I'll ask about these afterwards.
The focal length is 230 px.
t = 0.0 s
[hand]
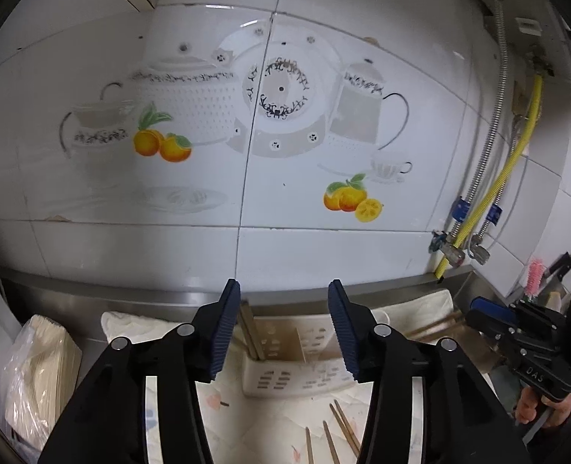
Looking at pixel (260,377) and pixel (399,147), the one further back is pixel (399,147).
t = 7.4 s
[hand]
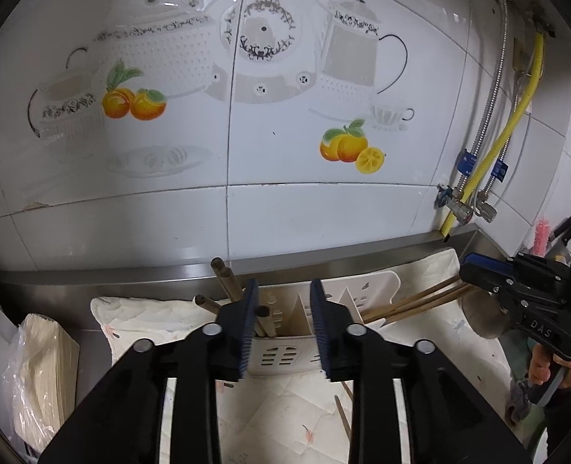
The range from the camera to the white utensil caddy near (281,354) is 8.9 in.
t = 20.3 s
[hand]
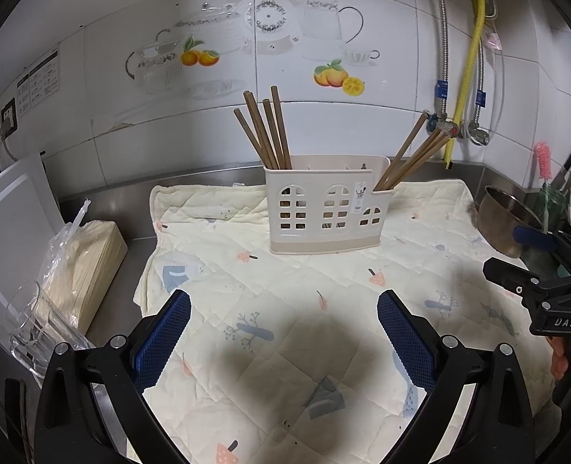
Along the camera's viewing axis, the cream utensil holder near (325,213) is 13.0 in out.
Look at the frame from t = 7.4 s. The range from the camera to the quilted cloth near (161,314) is 10.1 in.
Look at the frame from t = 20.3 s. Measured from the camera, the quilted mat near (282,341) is 9.8 in away.
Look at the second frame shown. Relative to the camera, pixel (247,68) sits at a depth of 6.7 in.
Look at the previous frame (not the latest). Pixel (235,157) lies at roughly 8.8 in from the camera.
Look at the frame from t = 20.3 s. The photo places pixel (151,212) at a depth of 14.9 in.
